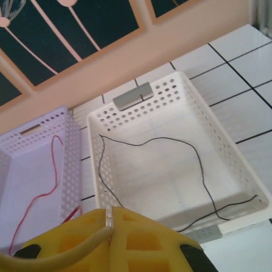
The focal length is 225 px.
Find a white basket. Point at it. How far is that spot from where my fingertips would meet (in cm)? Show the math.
Where the fingertips would meet: pixel (109, 220), depth: about 9.3 cm
White basket: pixel (240, 181), depth: about 31.4 cm
Forward = object depth - fingertip depth = 31.4 - 9.3 = 22.1 cm
Right of the fingertips: about 19.1 cm
Down from the fingertips: about 2.7 cm
Total distance = sqrt(forward^2 + right^2 + down^2) = sqrt(22.1^2 + 19.1^2 + 2.7^2) = 29.3 cm
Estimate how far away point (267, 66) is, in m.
0.435
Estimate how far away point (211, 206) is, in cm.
33.3
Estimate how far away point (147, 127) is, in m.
0.479
